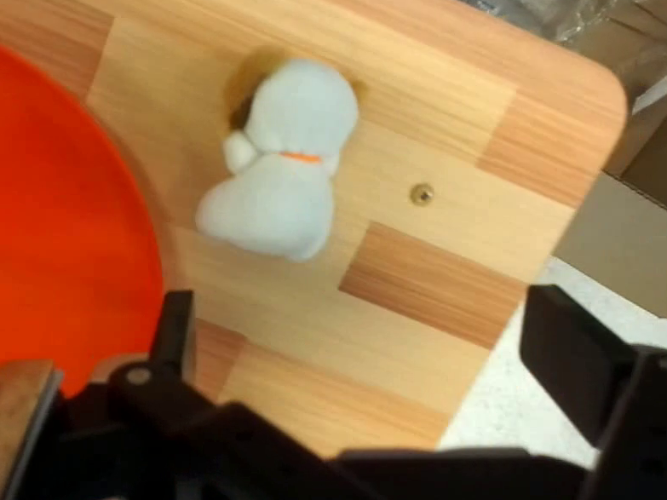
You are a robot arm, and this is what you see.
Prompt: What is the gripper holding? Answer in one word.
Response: Nothing

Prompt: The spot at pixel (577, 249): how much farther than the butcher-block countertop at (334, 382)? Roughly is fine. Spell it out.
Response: forty-four centimetres

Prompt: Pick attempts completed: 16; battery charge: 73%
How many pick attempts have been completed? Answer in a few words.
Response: 16 pick attempts

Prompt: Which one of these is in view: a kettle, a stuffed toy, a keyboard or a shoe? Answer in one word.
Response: Toy

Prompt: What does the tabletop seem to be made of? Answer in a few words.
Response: Light wood or wood-look laminate

